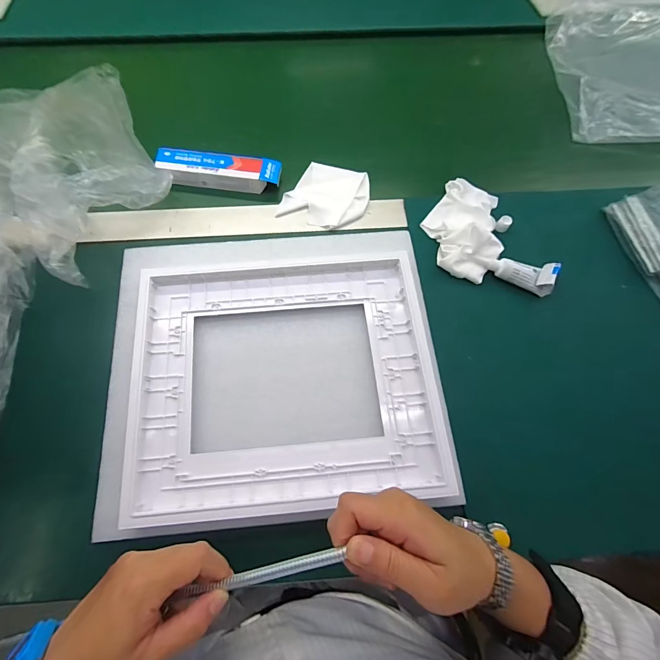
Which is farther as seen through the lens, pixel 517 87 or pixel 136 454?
pixel 517 87

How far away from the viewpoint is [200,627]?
240 mm

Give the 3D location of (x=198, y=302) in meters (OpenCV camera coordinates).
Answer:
(-0.159, -0.034, 0.415)

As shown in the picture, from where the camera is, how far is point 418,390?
1.315 feet

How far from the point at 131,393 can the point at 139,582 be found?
0.188 m

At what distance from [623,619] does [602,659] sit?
3.7 centimetres

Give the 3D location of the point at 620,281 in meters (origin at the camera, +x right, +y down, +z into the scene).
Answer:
(0.386, -0.068, 0.499)

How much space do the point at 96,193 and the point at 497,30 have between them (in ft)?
2.571

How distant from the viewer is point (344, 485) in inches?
14.40

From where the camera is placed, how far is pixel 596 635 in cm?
27.9

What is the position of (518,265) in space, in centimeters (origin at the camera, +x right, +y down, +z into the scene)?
(23.8, -8.4, 46.3)

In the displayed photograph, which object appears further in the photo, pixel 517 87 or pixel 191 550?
pixel 517 87

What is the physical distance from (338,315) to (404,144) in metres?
0.446

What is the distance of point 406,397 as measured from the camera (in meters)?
0.400

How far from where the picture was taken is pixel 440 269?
0.475 meters

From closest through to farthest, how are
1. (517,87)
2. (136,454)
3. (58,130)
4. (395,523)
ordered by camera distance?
(395,523) < (136,454) < (58,130) < (517,87)

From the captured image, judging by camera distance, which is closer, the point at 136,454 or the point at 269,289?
the point at 136,454

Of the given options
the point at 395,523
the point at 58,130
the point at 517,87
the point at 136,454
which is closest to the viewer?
the point at 395,523

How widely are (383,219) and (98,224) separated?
394mm

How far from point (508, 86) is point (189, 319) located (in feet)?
2.177

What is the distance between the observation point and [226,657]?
11.80 inches

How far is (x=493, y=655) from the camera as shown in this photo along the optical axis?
26.4cm

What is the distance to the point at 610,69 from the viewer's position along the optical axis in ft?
2.246
